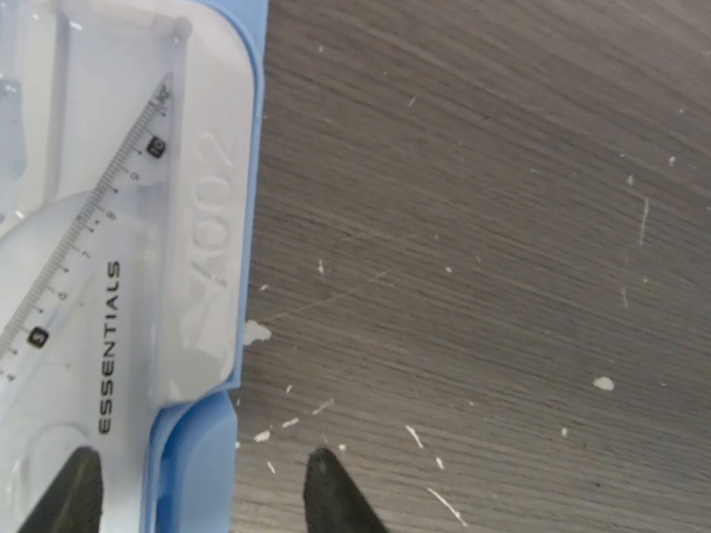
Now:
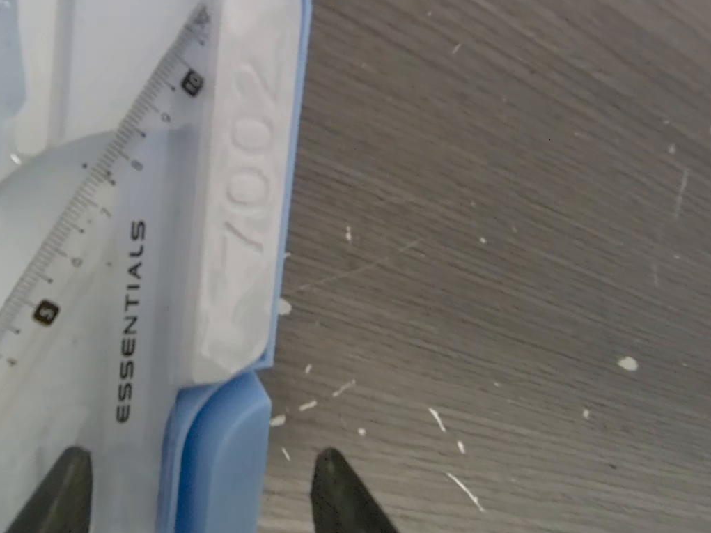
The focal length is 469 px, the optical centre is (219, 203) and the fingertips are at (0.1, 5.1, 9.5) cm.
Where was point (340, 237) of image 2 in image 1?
[313, 269]
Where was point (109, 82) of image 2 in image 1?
[93, 149]
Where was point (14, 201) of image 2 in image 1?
[17, 247]
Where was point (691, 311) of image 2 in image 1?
[665, 332]
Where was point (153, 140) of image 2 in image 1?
[124, 195]
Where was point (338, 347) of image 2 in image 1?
[316, 369]
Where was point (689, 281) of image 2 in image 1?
[660, 304]
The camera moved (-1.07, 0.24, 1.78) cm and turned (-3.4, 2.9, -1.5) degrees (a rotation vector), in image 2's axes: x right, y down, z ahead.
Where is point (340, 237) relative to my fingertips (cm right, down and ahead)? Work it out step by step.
In image 1: (313, 269)
Lens distortion: small
Corrected for the turn = (313, 269) rotated by (3.4, -2.9, 1.5) degrees = (287, 242)
Parallax in x = 287 - 340 = -53 px
Pixels from centre = 287 - 219 = 68 px
Depth = (focal length × move right - pixels from centre × move ahead) / parallax = (469 × (-1.07) - 68 × 1.78) / (-53) = (-501.83 - 121.04) / (-53) = -622.87 / (-53) = 11.8 cm
Right of the camera = (x - centre x) × depth / focal length = (340 - 219) × 11.8 / 469 = 3.0 cm
Down from the camera = (y - centre y) × depth / focal length = (237 - 203) × 11.8 / 469 = 0.9 cm
Offset = (right, down, depth) - fingertips = (3.0, 0.9, 11.8) - (0.1, 5.1, 9.5) = (2.9, -4.2, 2.3) cm
Between the fingers? no
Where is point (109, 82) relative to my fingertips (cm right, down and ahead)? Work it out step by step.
In image 1: (93, 149)
Lens distortion: small, but non-square pixels can throw off triangulation
Estimated depth ≈ 8.7 cm
Right of the camera ≈ -2.0 cm
Down from the camera ≈ -2.1 cm
Offset = (right, down, depth) - fingertips = (-2.0, -2.1, 8.7) - (0.1, 5.1, 9.5) = (-2.1, -7.2, -0.8) cm
Between the fingers? no
